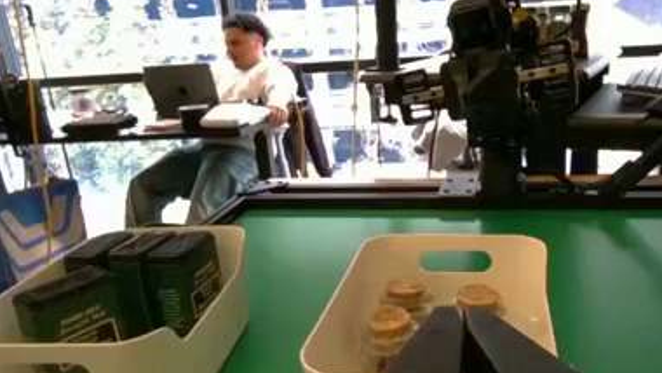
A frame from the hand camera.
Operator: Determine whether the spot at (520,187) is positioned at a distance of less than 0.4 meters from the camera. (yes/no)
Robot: no
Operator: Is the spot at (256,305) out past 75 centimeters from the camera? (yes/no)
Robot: no
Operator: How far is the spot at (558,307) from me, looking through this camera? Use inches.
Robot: 18.5
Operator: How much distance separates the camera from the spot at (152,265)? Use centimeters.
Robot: 44.6
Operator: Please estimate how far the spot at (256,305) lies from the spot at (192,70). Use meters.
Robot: 2.153
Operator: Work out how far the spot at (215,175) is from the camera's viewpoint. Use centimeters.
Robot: 289.8
